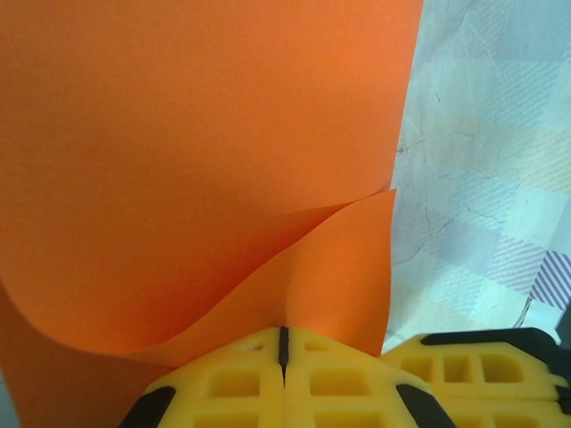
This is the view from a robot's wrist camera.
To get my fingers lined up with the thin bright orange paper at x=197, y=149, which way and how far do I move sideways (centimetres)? 1.5 cm to the left or so.
